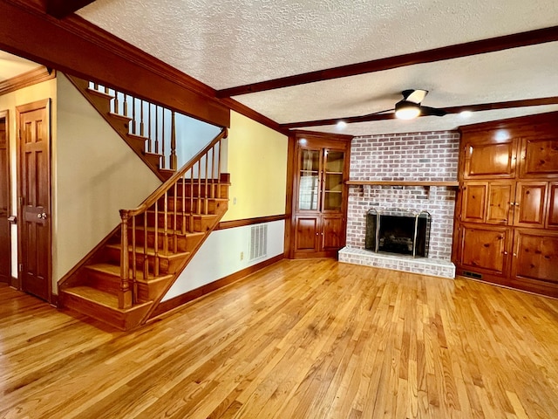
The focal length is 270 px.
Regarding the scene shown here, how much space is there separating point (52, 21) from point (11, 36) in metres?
0.27

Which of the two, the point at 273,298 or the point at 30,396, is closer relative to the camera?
the point at 30,396

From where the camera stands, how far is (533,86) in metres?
2.72

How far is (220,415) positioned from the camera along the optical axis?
61.3 inches

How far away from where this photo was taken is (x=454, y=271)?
432cm

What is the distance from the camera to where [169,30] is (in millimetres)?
1908

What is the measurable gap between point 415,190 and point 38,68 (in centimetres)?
543

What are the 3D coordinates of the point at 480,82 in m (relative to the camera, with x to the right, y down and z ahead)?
(1.97, -1.24, 2.64)

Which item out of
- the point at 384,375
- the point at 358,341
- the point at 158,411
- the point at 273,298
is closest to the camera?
the point at 158,411

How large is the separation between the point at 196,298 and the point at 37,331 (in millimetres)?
1395

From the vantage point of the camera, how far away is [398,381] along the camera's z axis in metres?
1.89

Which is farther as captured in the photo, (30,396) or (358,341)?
(358,341)

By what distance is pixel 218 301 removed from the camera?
3135 millimetres

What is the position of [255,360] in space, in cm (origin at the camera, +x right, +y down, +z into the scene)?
(-18, 116, 207)

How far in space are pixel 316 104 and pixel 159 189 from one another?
217cm

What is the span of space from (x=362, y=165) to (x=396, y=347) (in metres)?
3.71

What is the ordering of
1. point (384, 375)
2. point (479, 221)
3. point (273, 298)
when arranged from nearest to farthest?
point (384, 375)
point (273, 298)
point (479, 221)

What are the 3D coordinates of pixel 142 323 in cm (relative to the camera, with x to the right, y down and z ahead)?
(-128, 107, 254)

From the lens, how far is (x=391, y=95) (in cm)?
304

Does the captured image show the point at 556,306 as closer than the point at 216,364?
No

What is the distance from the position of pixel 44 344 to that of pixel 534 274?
5619 mm

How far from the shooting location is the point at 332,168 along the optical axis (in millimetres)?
5434

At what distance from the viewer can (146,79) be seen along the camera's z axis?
2.36 meters
